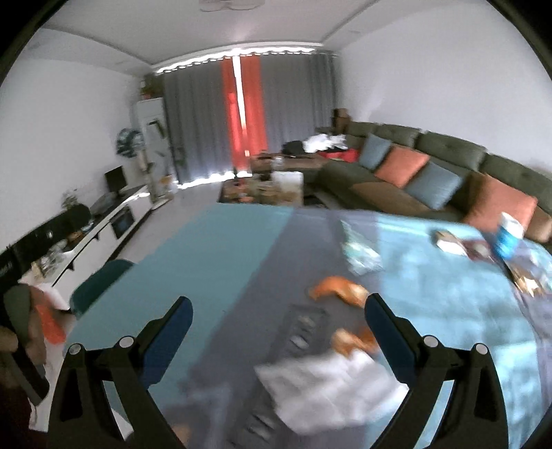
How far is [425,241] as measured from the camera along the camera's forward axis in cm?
30.8

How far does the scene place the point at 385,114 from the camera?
2.13m

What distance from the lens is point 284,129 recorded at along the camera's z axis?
3.35m

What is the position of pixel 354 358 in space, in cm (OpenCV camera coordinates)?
(6.4, 9.9, 15.0)

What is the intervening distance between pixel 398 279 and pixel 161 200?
3364 millimetres

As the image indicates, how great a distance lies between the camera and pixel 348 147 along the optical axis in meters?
2.57

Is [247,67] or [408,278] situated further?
[247,67]

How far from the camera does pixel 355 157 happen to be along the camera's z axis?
2.25 m

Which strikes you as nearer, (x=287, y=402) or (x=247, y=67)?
(x=287, y=402)

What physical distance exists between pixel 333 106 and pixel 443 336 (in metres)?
4.03

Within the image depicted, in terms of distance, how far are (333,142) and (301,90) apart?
1.25 meters

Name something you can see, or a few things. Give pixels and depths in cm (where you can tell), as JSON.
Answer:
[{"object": "small packet", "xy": [449, 242], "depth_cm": 28.1}, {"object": "crumpled white paper", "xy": [331, 383], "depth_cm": 13.7}, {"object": "bin", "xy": [104, 280], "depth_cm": 39.5}, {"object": "blue-and-white tub", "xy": [509, 235]}, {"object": "clear wrapper", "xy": [361, 254]}]

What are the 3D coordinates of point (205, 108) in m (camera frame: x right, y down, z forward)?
(-1.234, -2.238, 2.951)

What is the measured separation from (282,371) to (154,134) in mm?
3589

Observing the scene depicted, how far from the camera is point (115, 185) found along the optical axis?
203.8 centimetres

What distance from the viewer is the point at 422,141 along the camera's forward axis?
56.58 inches

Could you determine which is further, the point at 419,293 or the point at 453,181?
the point at 453,181

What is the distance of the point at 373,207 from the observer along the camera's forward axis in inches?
54.54
